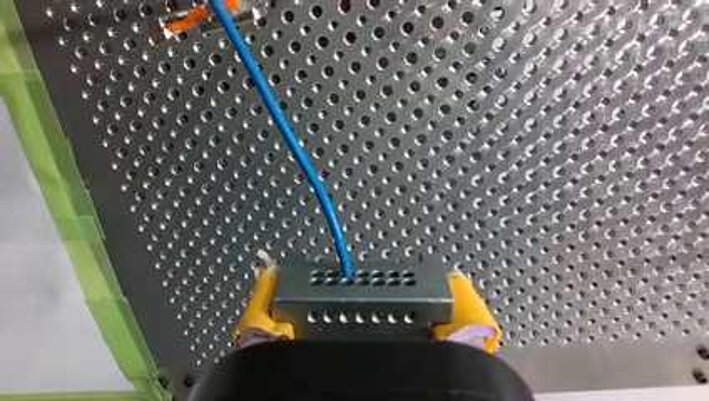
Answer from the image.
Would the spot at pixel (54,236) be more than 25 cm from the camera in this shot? Yes.
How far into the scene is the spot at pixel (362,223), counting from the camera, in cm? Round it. About 42 cm.
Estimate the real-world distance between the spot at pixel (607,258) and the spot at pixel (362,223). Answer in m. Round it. About 0.20 m.
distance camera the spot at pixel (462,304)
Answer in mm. About 133 mm.
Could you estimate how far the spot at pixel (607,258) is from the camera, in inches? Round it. About 16 in.
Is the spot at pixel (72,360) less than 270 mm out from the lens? No.
